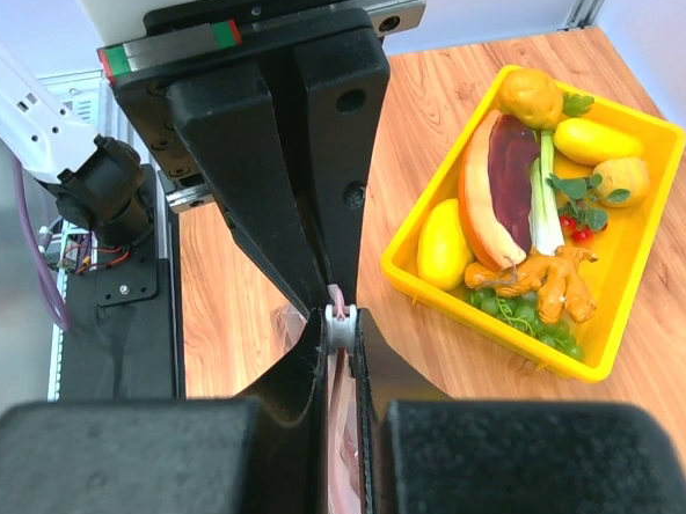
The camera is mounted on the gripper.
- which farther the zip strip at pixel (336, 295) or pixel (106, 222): pixel (106, 222)
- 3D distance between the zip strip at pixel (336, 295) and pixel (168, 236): 47.4cm
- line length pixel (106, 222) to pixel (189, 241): 10.5cm
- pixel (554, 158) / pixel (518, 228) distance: 19.7cm
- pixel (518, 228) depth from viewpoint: 46.8cm
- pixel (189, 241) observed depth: 56.2cm
